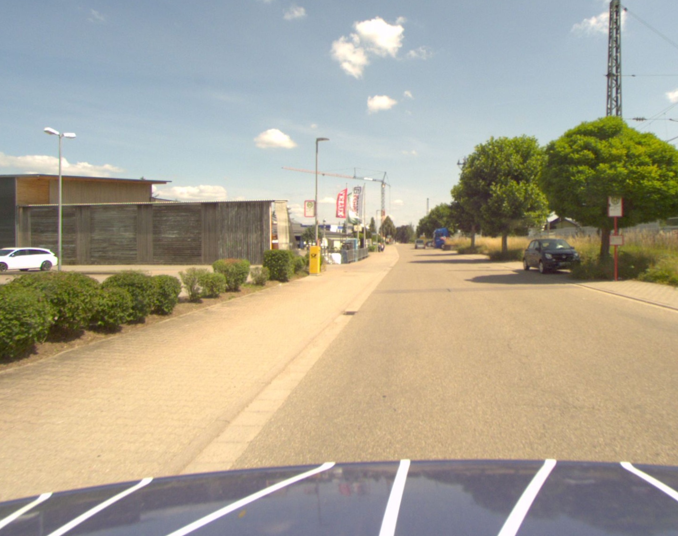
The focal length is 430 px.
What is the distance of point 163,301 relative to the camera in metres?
8.79

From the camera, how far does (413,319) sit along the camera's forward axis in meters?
9.10

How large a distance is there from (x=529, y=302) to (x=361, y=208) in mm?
37976

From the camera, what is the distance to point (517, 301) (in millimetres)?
11209

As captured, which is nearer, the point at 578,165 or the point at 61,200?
the point at 578,165

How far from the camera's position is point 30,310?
19.1ft

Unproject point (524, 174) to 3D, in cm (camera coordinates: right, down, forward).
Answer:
(1305, -648, 2795)

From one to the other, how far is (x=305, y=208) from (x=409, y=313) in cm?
1163

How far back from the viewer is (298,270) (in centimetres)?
1876

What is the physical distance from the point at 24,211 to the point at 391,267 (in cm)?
3181

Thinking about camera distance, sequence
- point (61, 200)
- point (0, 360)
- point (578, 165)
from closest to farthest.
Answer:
1. point (0, 360)
2. point (578, 165)
3. point (61, 200)

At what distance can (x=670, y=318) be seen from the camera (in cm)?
784

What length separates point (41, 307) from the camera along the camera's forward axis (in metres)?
6.27

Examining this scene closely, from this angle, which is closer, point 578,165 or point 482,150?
point 578,165

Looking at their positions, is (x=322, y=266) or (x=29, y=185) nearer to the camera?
(x=322, y=266)

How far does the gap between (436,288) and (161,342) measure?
32.3 ft

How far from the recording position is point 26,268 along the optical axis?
29.3 m

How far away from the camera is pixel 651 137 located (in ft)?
44.0

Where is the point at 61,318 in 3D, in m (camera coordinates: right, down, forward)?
(-3.59, 0.65, 6.44)

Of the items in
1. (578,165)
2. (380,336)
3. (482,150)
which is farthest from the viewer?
(482,150)

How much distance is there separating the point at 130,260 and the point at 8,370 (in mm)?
34266

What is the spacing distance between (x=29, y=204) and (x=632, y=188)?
149ft

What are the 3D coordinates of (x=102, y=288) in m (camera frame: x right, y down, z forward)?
(-3.85, 0.33, 7.99)
